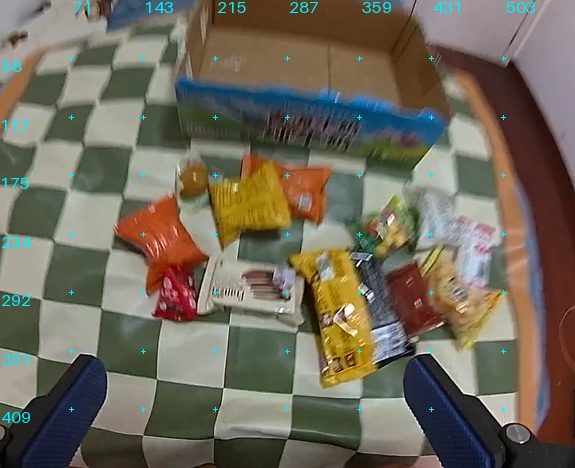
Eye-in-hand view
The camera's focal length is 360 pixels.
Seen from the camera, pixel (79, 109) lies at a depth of 43 cm.
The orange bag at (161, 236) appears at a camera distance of 39 cm.
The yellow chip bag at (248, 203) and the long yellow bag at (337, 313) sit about 16 cm from each other.
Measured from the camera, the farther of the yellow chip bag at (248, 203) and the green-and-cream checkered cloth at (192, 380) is the yellow chip bag.
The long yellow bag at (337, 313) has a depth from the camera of 39 cm.
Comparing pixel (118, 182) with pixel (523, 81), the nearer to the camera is pixel (118, 182).
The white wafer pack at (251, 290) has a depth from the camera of 40 cm.
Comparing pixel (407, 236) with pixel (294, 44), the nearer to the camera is pixel (407, 236).
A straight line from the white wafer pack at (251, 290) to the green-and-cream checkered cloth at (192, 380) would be 12 cm long.
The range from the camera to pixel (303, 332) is 40 cm.
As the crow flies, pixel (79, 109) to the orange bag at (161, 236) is 24 cm.
